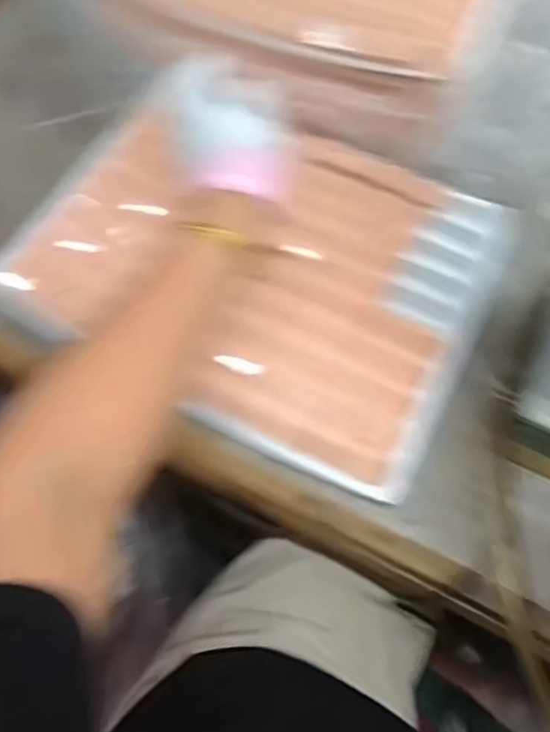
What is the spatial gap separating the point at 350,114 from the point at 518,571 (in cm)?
40.1

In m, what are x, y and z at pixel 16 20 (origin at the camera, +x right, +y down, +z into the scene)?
(-0.275, -0.369, 0.583)

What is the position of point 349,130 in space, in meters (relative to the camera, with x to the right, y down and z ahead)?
(0.070, -0.222, 0.540)

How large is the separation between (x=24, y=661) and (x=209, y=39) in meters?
0.50

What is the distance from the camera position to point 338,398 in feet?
1.57

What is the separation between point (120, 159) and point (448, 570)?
1.399ft

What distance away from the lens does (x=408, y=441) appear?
470 mm

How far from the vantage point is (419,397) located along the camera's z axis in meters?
0.48

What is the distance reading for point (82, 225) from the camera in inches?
19.92

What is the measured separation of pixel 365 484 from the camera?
45.0cm

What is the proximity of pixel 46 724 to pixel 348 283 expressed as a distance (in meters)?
0.38

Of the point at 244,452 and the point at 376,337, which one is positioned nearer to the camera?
the point at 244,452

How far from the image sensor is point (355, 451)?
1.509ft

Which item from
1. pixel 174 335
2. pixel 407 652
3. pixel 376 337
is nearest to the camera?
pixel 174 335

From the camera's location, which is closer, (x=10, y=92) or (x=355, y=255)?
(x=355, y=255)

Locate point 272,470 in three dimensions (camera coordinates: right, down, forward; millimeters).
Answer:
(-2, 77, 448)

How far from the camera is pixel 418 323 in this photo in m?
0.51

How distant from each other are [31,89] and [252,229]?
0.32m

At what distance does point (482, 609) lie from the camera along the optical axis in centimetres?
42.2

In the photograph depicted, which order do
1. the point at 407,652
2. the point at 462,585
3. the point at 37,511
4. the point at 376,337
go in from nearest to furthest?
1. the point at 37,511
2. the point at 462,585
3. the point at 376,337
4. the point at 407,652

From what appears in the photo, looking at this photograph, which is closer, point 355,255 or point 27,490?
point 27,490

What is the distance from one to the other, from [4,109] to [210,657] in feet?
1.85

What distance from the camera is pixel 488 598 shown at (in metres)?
0.42
